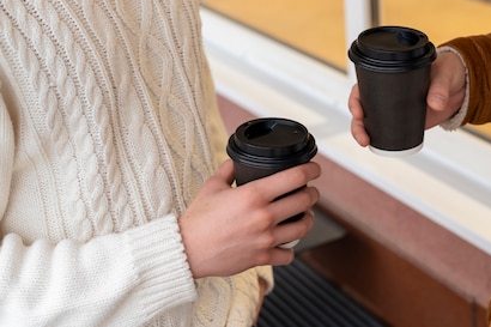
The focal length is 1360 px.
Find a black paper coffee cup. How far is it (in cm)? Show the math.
Pixel: (393, 86)
Endpoints: (391, 26), (396, 156)
Apparent size = sqrt((396 - 391)^2 + (156 - 26)^2) = 130 px
Actual size: about 13.3 cm
Distance from the camera = focal length * actual size / apparent size = 1360 * 13.3 / 130 = 139.1 cm
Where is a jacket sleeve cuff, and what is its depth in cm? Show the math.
Pixel: (461, 111)
Endpoints: (454, 48), (456, 128)
Apparent size = sqrt((456 - 454)^2 + (128 - 48)^2) = 80 px
Actual size: about 8.9 cm
Distance from the camera = focal length * actual size / apparent size = 1360 * 8.9 / 80 = 151.3 cm
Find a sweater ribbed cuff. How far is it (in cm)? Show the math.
Pixel: (161, 265)
Endpoints: (153, 220), (169, 308)
Apparent size = sqrt((169 - 153)^2 + (308 - 220)^2) = 89 px
Actual size: about 8.9 cm
Distance from the camera = focal length * actual size / apparent size = 1360 * 8.9 / 89 = 136.0 cm
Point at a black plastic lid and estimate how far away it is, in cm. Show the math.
Pixel: (392, 49)
Endpoints: (349, 49), (436, 52)
Apparent size = sqrt((436 - 349)^2 + (52 - 49)^2) = 87 px
Actual size: about 8.9 cm
Distance from the camera = focal length * actual size / apparent size = 1360 * 8.9 / 87 = 139.1 cm
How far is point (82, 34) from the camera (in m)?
1.38
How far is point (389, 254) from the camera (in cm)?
212.8
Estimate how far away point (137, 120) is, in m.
1.42
